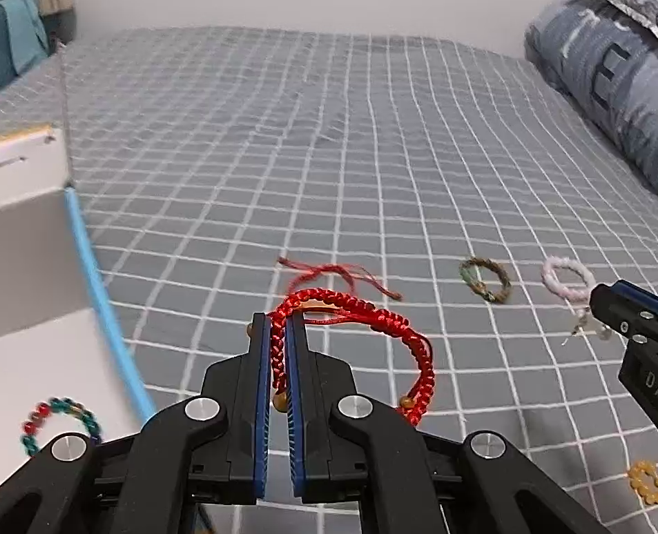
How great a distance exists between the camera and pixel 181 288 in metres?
0.362

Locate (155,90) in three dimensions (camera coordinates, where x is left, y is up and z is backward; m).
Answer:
(0.366, 0.376, -0.794)

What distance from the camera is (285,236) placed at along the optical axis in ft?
1.457

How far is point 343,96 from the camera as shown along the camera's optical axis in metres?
0.831

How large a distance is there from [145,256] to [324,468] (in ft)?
1.221

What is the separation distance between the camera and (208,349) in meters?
0.313

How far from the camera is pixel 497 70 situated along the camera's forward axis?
0.985 meters

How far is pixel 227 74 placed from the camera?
872 millimetres

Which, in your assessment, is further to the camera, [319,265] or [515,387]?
[319,265]

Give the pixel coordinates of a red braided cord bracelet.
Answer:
(351, 340)

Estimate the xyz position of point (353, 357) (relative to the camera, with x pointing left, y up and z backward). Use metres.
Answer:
(-0.019, -0.070, -0.323)

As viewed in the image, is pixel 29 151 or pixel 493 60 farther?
pixel 493 60

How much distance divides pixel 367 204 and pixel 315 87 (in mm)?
462

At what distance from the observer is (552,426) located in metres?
0.281

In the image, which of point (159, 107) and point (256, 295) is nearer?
point (256, 295)

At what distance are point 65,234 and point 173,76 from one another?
724 mm

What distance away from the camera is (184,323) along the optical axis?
1.082 ft

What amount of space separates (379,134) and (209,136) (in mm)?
288
